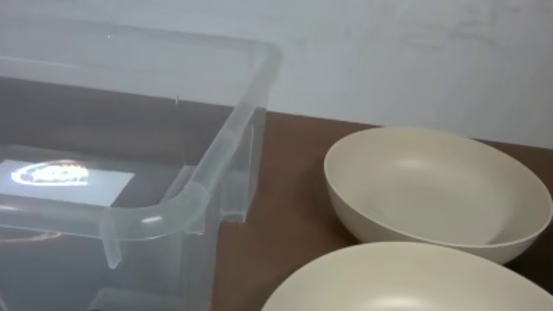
Say the depth of the spot at column 310, row 125. Roughly is fine.
59 cm
Work out how far the spot at column 28, row 293 is from the camera's viewpoint. Roughly is fine.
24 cm
how far is the spot at column 28, row 293 from the spot at column 405, row 222 in real life
Roughly is fine.
29 cm
the depth at the spot at column 405, row 222? Roughly is fine.
41 cm
Give me the range from the camera to the spot at column 425, row 176. Roughly is fine.
47 cm
